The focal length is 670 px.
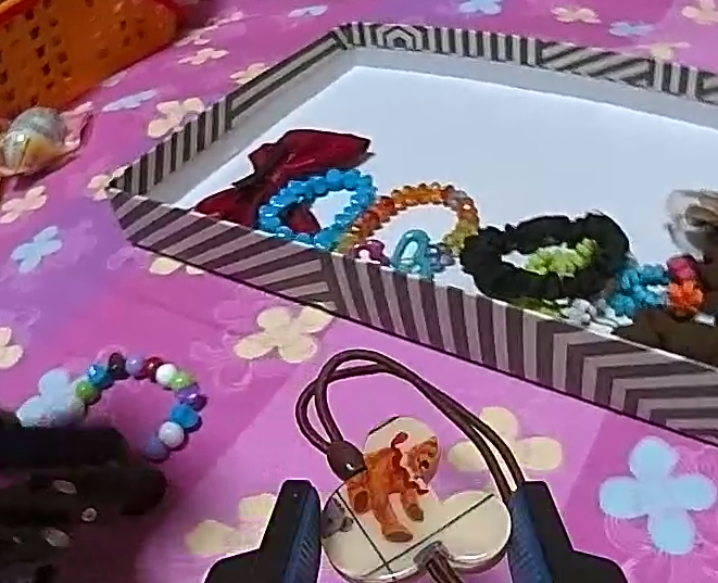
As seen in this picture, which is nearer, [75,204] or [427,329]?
[427,329]

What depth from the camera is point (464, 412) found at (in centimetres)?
23.1

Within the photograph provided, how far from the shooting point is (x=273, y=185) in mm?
338

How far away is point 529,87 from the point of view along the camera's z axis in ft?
1.32

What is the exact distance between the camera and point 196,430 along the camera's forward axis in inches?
9.70

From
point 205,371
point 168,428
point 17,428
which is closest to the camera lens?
point 17,428

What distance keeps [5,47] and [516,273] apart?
45.2 cm

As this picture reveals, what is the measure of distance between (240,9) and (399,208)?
0.44 m

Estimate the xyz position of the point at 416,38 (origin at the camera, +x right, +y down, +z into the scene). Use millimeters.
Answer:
(37, -172, 431)

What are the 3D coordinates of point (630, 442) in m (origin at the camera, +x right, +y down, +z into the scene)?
(0.092, 0.051, 0.210)

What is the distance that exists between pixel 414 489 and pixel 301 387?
13.4 centimetres

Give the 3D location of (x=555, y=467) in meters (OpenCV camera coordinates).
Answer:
(0.064, 0.058, 0.209)

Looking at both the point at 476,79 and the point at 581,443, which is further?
the point at 476,79

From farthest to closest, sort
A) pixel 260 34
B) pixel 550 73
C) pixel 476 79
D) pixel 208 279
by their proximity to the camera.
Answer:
pixel 260 34
pixel 476 79
pixel 550 73
pixel 208 279

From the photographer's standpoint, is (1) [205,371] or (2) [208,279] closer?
(1) [205,371]

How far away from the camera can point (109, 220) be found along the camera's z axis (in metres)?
0.38

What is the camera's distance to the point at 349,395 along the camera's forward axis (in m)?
0.25

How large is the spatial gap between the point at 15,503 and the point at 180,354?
126 millimetres

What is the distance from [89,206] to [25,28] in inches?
8.61

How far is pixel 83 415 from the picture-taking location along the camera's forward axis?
26.2cm

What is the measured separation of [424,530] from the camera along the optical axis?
0.12 metres

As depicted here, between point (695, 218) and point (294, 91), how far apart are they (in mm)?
269

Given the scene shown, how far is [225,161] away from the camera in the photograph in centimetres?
39.2
